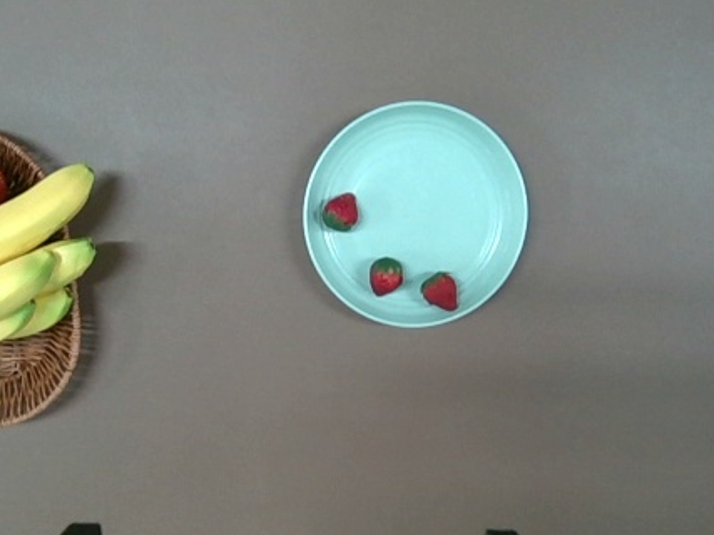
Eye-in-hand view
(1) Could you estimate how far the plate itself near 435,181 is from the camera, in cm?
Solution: About 59.1 cm from the camera.
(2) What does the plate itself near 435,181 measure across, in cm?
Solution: Something like 19.8 cm.
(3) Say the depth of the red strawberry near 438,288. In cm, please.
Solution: It's roughly 58.3 cm from the lens.
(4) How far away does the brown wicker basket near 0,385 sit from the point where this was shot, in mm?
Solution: The brown wicker basket near 0,385 sits about 623 mm away.
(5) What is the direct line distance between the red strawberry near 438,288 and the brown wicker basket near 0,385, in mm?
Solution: ~428 mm
